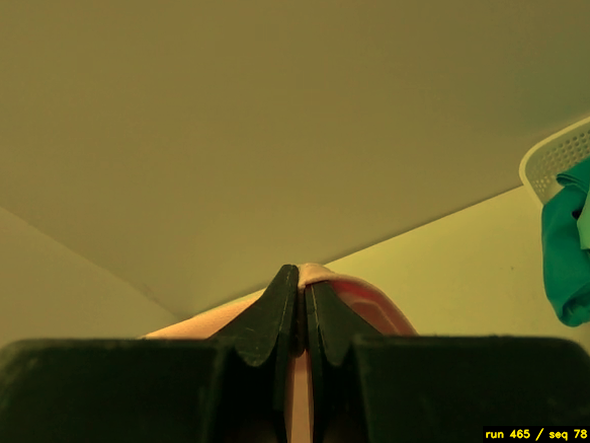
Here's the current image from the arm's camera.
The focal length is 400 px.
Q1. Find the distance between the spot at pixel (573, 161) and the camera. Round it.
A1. About 67 centimeters from the camera.

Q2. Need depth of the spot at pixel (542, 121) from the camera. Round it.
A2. It's 66 centimeters away.

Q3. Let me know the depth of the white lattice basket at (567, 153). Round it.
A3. About 67 centimeters.

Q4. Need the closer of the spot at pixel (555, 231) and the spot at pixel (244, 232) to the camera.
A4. That would be the spot at pixel (555, 231).

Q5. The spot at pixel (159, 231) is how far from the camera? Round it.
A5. It's 92 centimeters away.

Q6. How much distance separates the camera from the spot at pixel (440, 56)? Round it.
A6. About 60 centimeters.

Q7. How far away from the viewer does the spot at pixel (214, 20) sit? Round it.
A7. Depth: 58 centimeters.

